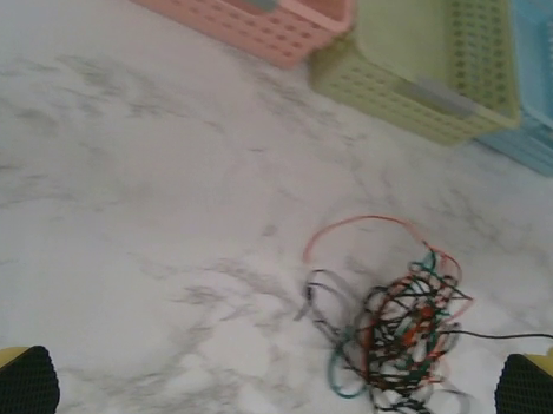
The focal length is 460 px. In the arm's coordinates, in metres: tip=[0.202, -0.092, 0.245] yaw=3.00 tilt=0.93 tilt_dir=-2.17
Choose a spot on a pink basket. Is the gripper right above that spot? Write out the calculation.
Pink basket: pixel (250, 5)
Spot straight below the gripper: (90, 371)
Offset right in the picture ≈ 0.071 m
Offset up in the picture ≈ 0.265 m
Picture right, in the arm's axes = (cos(yaw), sin(yaw)) = (cos(3.00), sin(3.00)) = (-0.990, 0.141)
Picture up, in the arm's axes = (-sin(yaw), cos(yaw)) = (-0.141, -0.990)
Move = offset right × picture right + offset up × picture up = 0.071 × (-0.990, 0.141) + 0.265 × (-0.141, -0.990) = (-0.108, -0.252) m
New position = tip + move = (0.202, -0.092) + (-0.108, -0.252) = (0.094, -0.344) m
Distance to move = √((-0.108)² + (-0.252)²) = 0.274 m
Lined up (within 0.02 m)? 0.274 ≥ 0.02, so no
